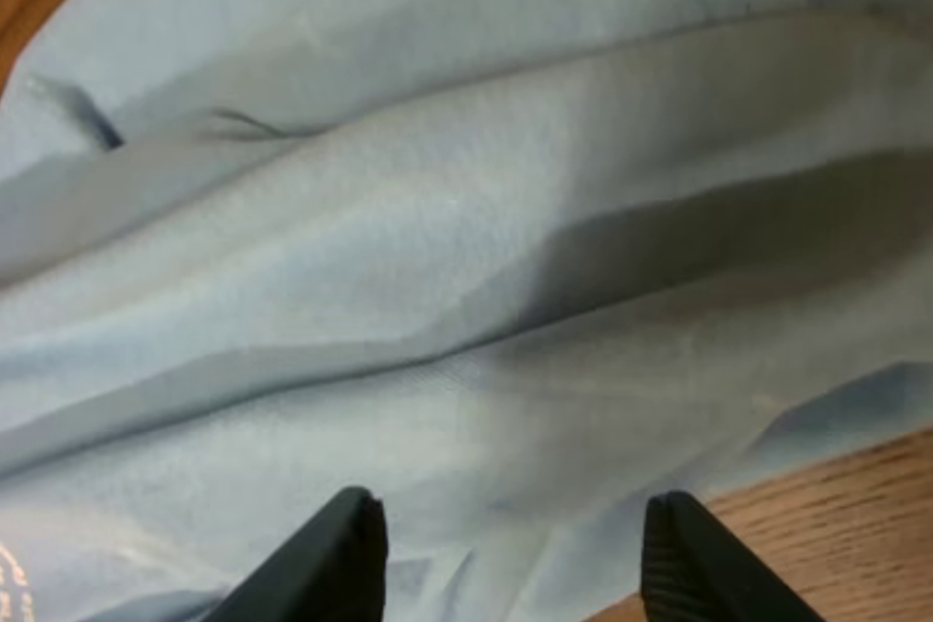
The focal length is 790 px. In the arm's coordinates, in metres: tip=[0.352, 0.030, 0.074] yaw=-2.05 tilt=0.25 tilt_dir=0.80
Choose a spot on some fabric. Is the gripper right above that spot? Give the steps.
Fabric: at (509, 210)
Where the gripper would land: (592, 305)
Offset right in the picture ≈ -0.018 m
Offset up in the picture ≈ 0.019 m
Picture right, in the arm's axes = (cos(yaw), sin(yaw)) = (cos(-2.05), sin(-2.05)) = (-0.461, -0.887)
Picture up, in the arm's axes = (-sin(yaw), cos(yaw)) = (0.887, -0.461)
Move = offset right × picture right + offset up × picture up = -0.018 × (-0.461, -0.887) + 0.019 × (0.887, -0.461) = (0.025, 0.007) m
Target = tip + move = (0.352, 0.030) + (0.025, 0.007) = (0.377, 0.037) m
Length of the move = √(0.025² + 0.007²) = 0.026 m
Lined up (within 0.02 m)? 0.026 ≥ 0.02, so no
